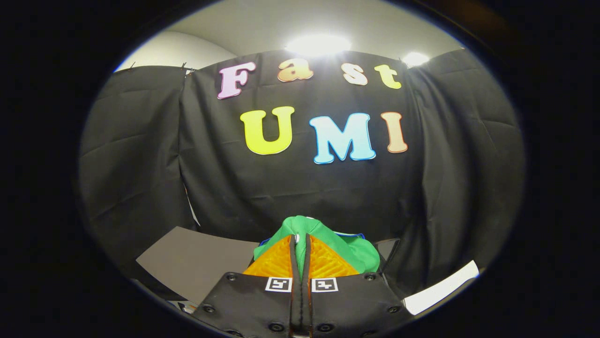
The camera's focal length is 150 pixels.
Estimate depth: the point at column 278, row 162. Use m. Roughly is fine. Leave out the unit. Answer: 0.84
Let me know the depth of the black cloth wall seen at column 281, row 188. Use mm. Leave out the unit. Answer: 858
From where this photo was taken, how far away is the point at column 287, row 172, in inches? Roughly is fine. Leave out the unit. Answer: 33
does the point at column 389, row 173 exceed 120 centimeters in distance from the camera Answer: No
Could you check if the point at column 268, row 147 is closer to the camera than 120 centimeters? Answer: Yes
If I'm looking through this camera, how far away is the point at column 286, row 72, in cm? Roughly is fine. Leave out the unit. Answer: 74
